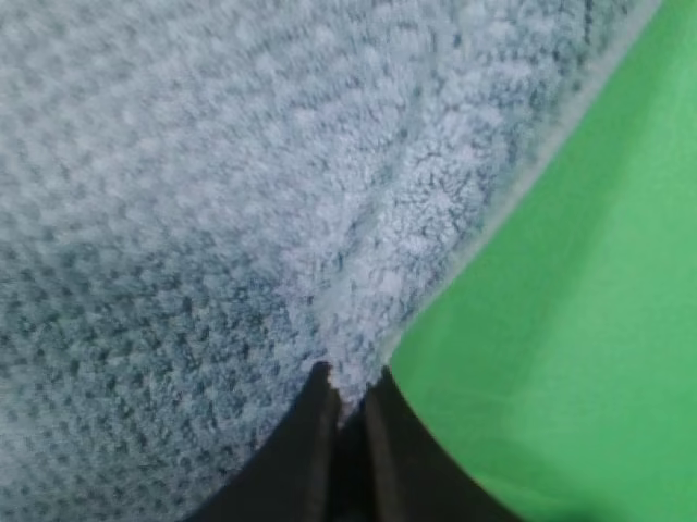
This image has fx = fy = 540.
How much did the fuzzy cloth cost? I can't tell its price from a photo.
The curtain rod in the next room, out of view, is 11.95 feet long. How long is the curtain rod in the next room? The curtain rod is 11.95 feet long.
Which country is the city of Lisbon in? Portugal
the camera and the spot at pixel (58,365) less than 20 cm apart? Yes
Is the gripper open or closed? Closed, or nearly so
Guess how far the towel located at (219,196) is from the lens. I'd estimate 13.3 cm.
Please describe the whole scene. A pale blue-grey fabric with a bumpy, fuzzy texture fills the left and top of the view, and its edge runs diagonally down toward the bottom middle. To the right is a smooth, bright green surface. Dark gripper fingers reach in from the bottom, right by the edge of the fabric.
